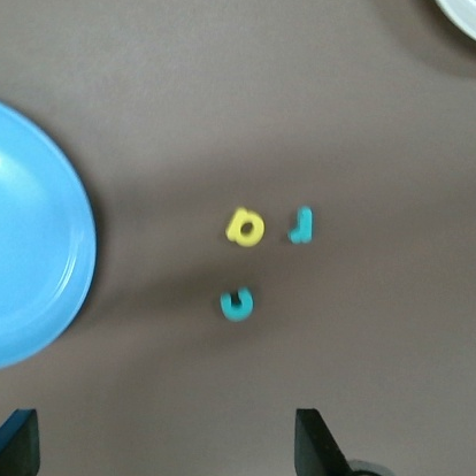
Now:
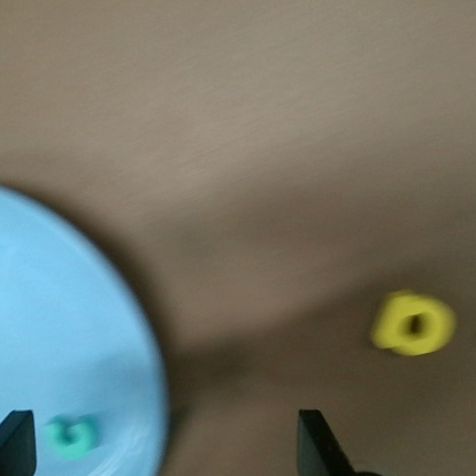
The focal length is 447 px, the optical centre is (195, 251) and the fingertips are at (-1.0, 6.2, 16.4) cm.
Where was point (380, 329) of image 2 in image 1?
[230, 229]
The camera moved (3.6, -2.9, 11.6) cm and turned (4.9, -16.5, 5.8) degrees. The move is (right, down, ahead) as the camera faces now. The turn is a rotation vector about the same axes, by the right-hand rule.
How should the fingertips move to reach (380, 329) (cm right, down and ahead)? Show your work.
In image 1: (230, 229)
Lens distortion: small
Without the rotation = (230, 229) rotated by (-4.9, 16.5, -5.8) degrees = (365, 257)
Parallax in y = 257 - 329 = -72 px
Pixels from centre = 257 - 251 = 6 px
Depth = (focal length * move down - pixels from centre * move ahead) / parallax = (447 * (-2.9) - 6 * 11.6) / (-72) = (-1296.3 - 69.6) / (-72) = -1365.9 / (-72) = 19.0 cm
Right of the camera = (x - centre x) * depth / focal length = (380 - 195) * 19.0 / 447 = 7.9 cm
Down from the camera = (y - centre y) * depth / focal length = (329 - 251) * 19.0 / 447 = 3.3 cm
Offset = (right, down, depth) - fingertips = (7.9, 3.3, 19.0) - (-1.0, 6.2, 16.4) = (8.9, -2.9, 2.6) cm
Between the fingers? no
